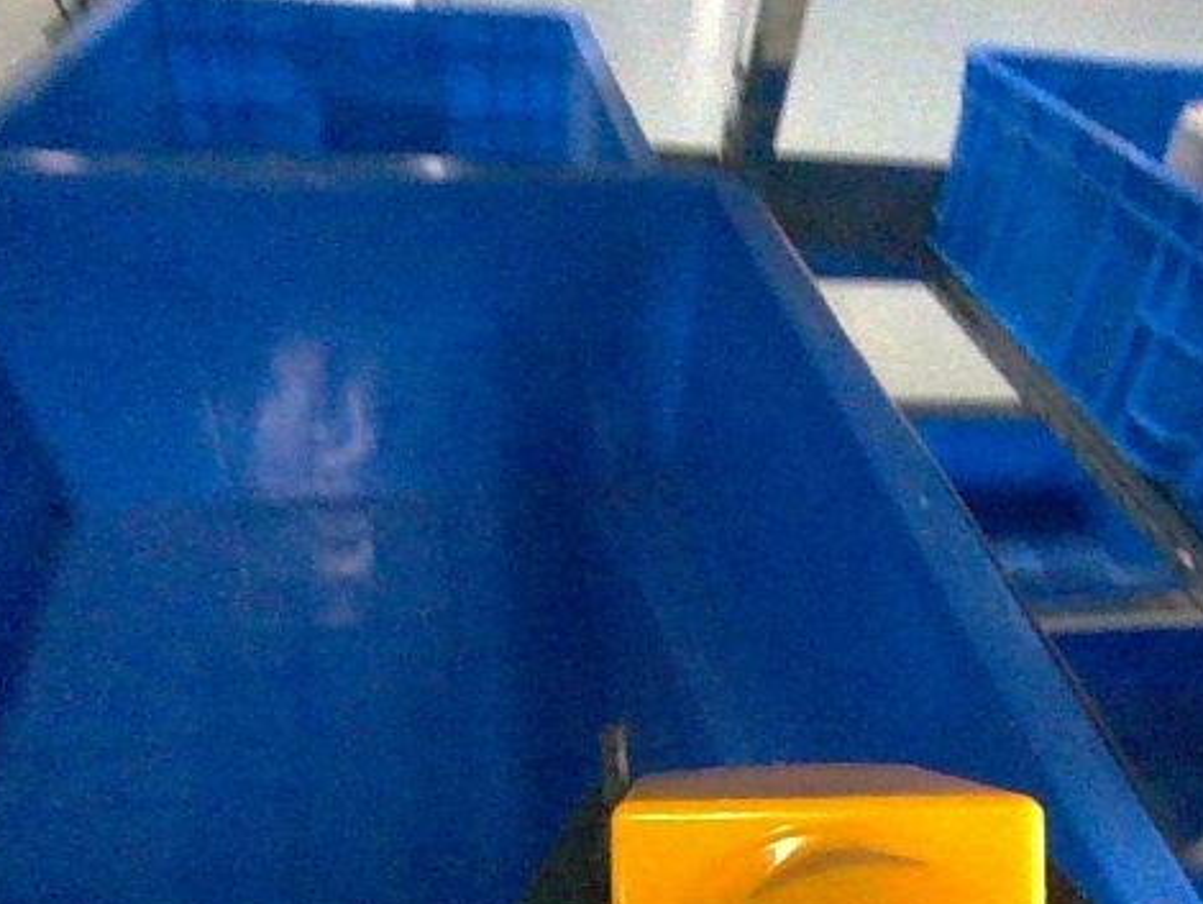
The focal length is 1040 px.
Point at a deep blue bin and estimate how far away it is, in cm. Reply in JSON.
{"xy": [177, 70], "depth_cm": 78.7}
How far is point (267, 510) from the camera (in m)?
0.533
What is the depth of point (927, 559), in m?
0.283
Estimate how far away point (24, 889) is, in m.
0.372
